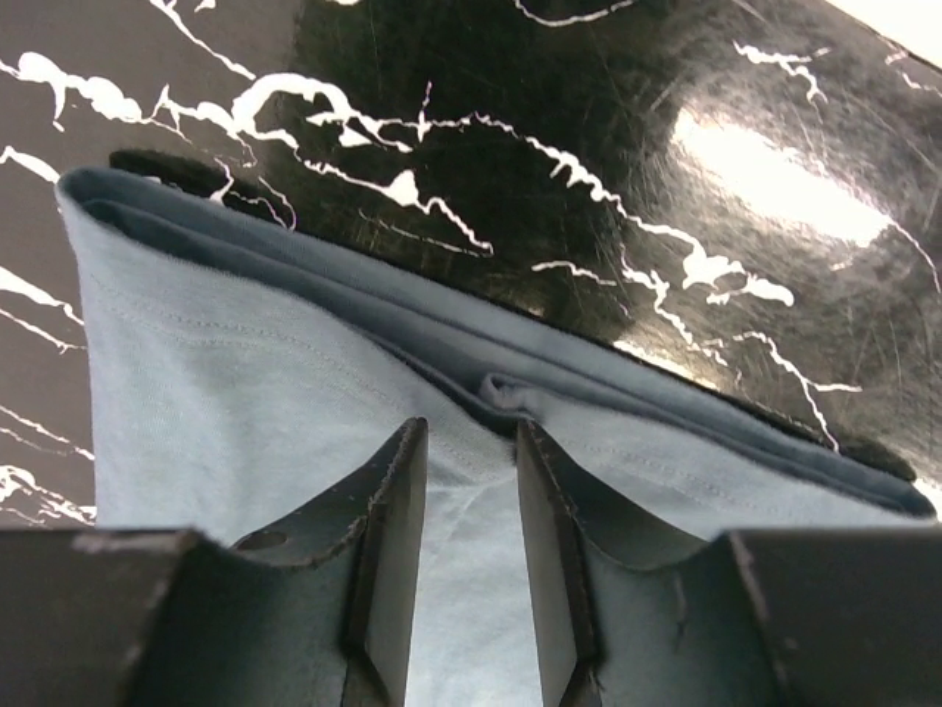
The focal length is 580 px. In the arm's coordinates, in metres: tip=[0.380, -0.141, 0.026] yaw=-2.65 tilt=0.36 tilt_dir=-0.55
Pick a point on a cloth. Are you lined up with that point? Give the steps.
Cloth: at (259, 354)
Going straight down, the gripper lands at: (473, 424)
Offset right in the picture ≈ -0.057 m
Offset up in the picture ≈ 0.017 m
Picture right, in the arm's axes = (cos(yaw), sin(yaw)) = (cos(-2.65), sin(-2.65)) = (-0.882, -0.472)
Picture up, in the arm's axes = (-sin(yaw), cos(yaw)) = (0.472, -0.882)
Move = offset right × picture right + offset up × picture up = -0.057 × (-0.882, -0.472) + 0.017 × (0.472, -0.882) = (0.058, 0.012) m
New position = tip + move = (0.380, -0.141) + (0.058, 0.012) = (0.438, -0.129) m
Distance to move = √(0.058² + 0.012²) = 0.059 m
Lined up (within 0.02 m)? 0.059 ≥ 0.02, so no
